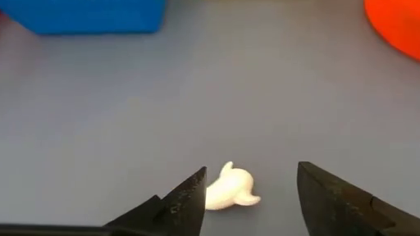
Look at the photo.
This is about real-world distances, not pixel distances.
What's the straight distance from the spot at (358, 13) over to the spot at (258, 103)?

Straight line: 0.105 metres.

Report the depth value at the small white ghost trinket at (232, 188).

Approximately 0.121 metres.

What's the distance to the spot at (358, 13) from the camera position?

Around 0.184 metres.

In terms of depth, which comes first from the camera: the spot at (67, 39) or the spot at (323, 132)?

Pretty sure it's the spot at (323, 132).

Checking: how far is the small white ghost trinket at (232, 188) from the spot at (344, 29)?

About 0.135 metres, straight-line.

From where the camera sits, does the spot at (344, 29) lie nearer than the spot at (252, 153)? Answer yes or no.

no

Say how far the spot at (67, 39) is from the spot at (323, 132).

Roughly 0.178 metres in a straight line.

